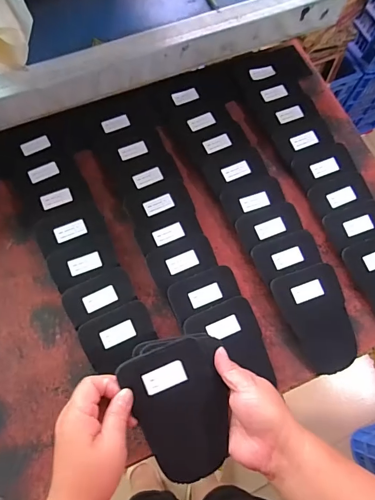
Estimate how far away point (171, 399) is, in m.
0.361
